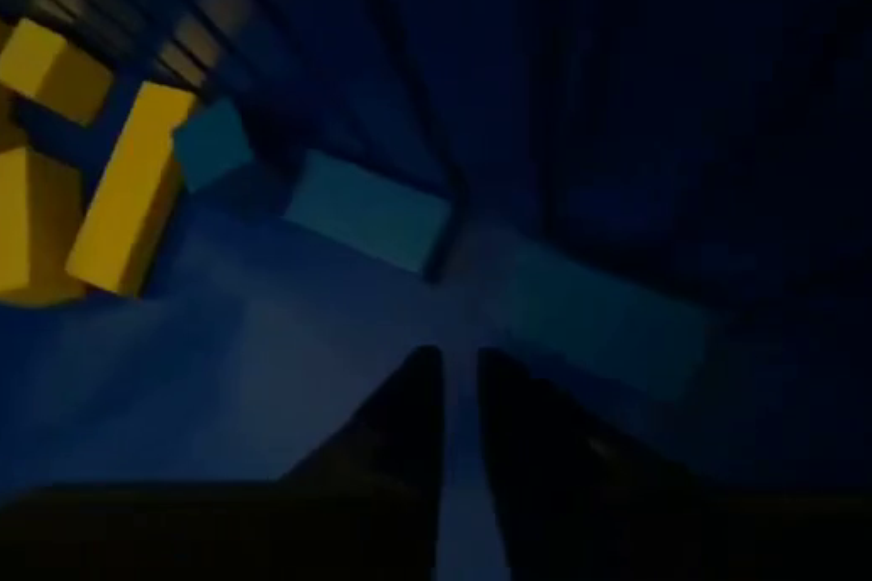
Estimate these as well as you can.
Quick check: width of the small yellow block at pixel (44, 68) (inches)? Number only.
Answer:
1.2
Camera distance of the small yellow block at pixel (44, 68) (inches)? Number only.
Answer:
9.4
